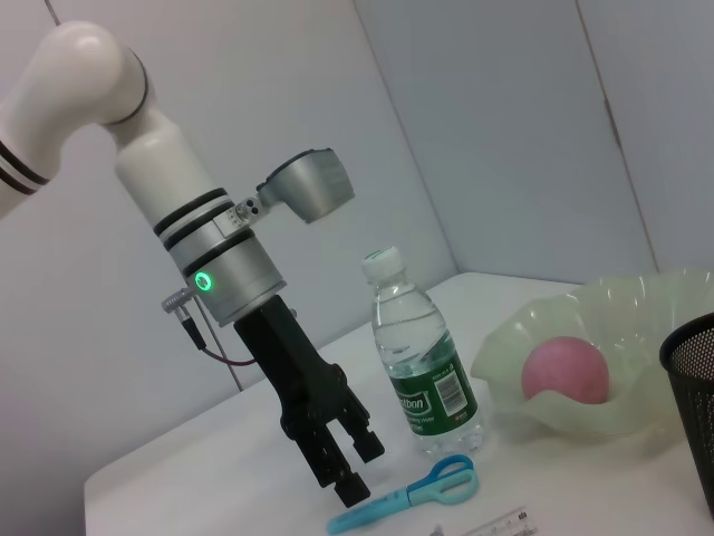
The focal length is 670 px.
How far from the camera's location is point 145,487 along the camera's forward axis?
0.738 metres

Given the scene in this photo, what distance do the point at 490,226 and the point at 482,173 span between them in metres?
0.080

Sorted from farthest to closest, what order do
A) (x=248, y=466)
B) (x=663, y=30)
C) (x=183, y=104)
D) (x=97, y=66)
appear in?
(x=183, y=104) → (x=248, y=466) → (x=663, y=30) → (x=97, y=66)

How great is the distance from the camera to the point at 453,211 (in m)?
0.978

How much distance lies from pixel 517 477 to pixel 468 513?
0.151ft

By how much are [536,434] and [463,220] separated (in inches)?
18.59

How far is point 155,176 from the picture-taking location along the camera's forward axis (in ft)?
1.547

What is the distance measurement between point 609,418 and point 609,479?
4.0 cm

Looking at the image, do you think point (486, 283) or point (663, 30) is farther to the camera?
point (486, 283)

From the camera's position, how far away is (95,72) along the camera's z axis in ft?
1.449

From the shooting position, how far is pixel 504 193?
0.849 meters

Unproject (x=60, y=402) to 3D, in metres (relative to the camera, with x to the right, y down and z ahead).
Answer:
(-0.373, 0.163, 0.838)

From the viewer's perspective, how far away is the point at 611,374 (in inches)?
22.65

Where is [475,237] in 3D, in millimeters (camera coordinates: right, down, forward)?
(158, -46, 958)

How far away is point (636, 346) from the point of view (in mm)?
594

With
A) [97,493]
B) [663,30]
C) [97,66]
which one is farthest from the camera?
[97,493]

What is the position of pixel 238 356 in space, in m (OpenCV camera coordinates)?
(-0.172, 0.119, 0.922)

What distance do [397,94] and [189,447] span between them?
0.550 metres

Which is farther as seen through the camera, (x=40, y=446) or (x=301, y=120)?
(x=301, y=120)

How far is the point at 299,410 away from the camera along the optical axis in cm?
48.8

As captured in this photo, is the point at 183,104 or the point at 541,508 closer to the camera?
the point at 541,508

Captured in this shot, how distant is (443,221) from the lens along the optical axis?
1.018 m

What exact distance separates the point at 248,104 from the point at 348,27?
0.186 m
